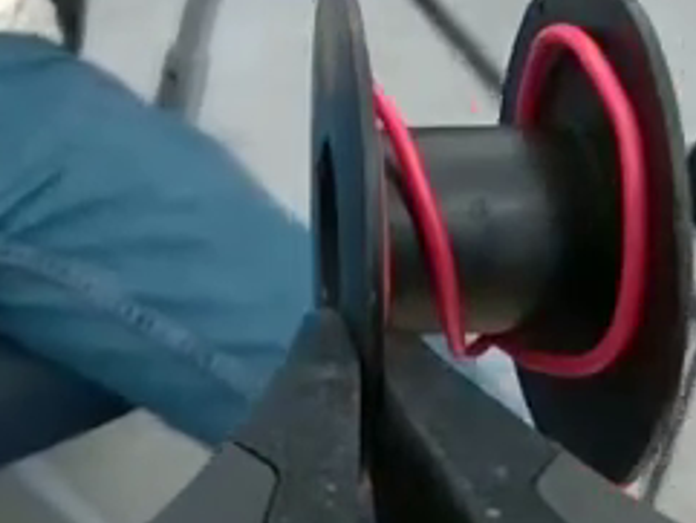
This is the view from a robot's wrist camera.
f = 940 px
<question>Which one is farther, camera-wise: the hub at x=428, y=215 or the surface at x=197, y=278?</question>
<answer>The surface at x=197, y=278, by depth.</answer>
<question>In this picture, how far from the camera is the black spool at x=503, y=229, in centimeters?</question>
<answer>The depth is 12.5 cm.</answer>
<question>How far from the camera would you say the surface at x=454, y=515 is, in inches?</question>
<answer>Looks like 2.7 in.</answer>
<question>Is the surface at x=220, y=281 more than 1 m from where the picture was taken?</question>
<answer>nope</answer>
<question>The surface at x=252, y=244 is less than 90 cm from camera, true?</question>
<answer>yep</answer>
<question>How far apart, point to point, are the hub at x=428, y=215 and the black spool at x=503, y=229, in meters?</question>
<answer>It's about 0.011 m.</answer>
